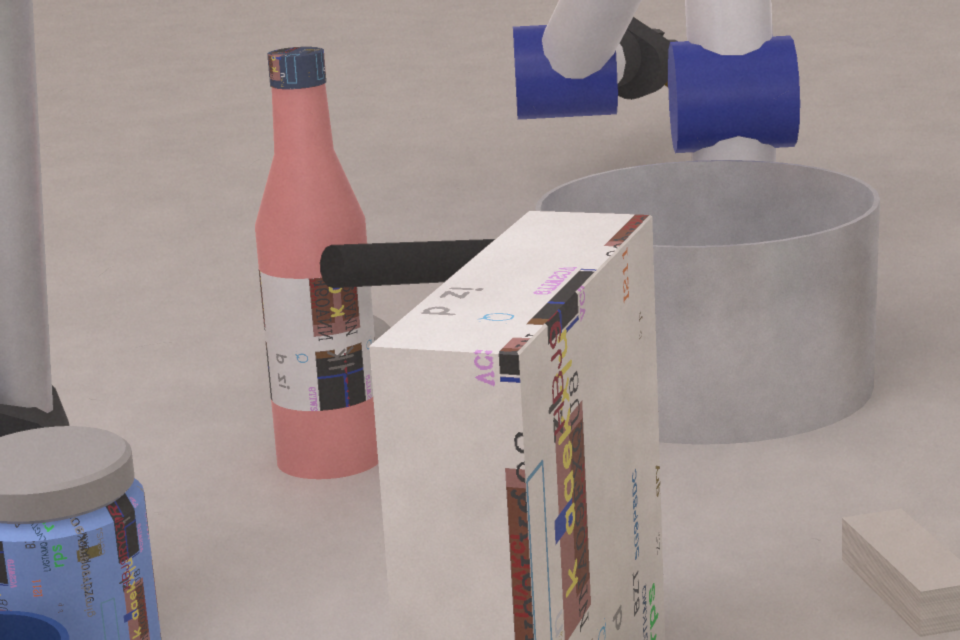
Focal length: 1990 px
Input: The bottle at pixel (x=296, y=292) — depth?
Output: 105.7 cm.
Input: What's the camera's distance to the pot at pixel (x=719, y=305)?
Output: 107.8 cm.
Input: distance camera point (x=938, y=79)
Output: 201.9 cm.
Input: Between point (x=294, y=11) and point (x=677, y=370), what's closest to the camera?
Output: Point (x=677, y=370).
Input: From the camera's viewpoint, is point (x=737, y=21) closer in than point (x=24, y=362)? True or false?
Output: False.
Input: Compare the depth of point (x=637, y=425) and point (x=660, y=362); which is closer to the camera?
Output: Point (x=637, y=425).
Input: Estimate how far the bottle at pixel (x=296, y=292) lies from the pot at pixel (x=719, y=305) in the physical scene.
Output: 22.9 cm.
